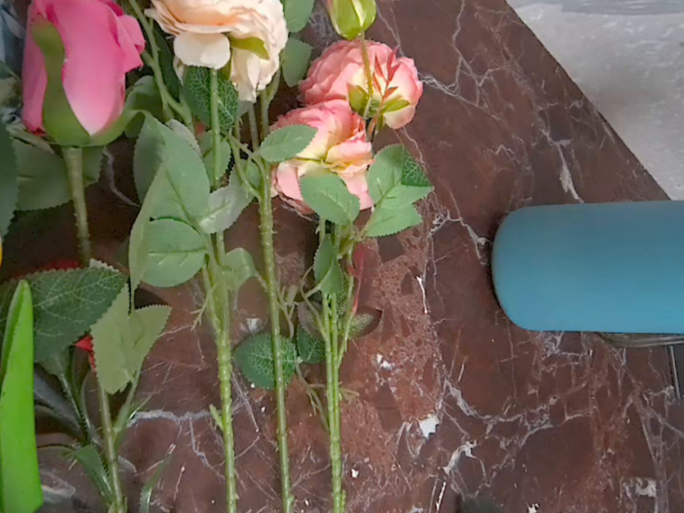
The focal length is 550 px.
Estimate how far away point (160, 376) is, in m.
0.30
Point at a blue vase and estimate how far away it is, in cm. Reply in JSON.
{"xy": [654, 267], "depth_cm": 36.8}
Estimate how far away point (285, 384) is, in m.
0.34
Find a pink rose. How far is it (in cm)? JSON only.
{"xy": [102, 34], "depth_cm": 20.5}
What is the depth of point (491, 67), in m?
0.50
